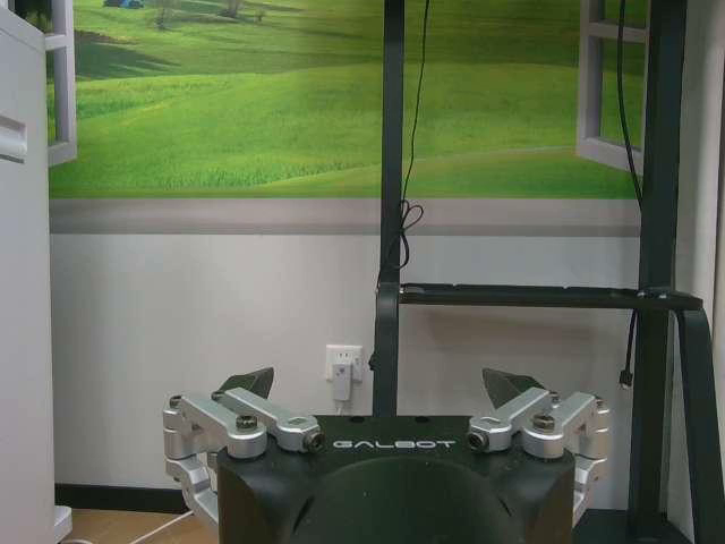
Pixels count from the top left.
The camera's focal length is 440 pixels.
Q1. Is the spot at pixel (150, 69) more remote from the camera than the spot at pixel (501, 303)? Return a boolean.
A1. true

